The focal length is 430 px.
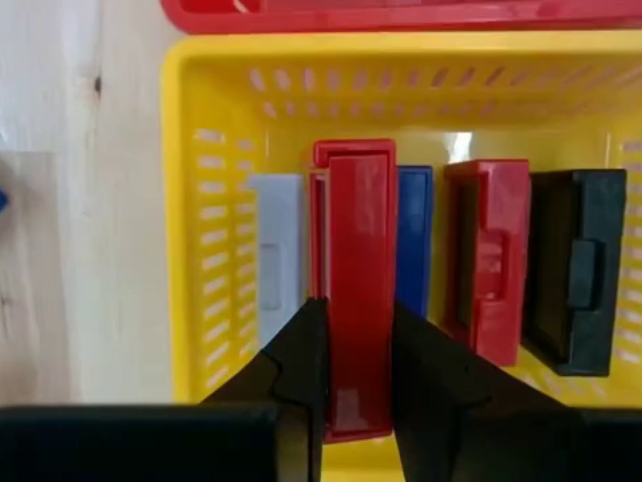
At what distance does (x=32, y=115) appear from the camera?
164 millimetres

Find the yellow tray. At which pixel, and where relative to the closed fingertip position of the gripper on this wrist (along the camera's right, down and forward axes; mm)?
(186, 201), offset (-43, -29, 0)

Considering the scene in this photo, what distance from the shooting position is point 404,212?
12.4 centimetres

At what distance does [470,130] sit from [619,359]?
9.2 centimetres

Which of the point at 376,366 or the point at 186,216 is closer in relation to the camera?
the point at 376,366

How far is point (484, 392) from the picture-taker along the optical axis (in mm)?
63

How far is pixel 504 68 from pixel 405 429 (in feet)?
0.292

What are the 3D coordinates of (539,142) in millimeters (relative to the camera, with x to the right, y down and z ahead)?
(78, -35, 156)

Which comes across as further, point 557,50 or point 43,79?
point 43,79

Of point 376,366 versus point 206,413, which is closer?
point 206,413

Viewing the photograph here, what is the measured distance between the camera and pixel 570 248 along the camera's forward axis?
0.423ft

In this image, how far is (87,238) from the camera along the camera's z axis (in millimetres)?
169

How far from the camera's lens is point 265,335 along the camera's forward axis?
134mm

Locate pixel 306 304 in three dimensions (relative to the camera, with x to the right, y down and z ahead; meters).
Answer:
(-0.003, 0.015, 0.103)

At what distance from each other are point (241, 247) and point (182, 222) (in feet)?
0.112

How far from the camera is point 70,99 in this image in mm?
162

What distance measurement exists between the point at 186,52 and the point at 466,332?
11.2cm

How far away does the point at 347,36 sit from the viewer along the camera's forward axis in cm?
10.2
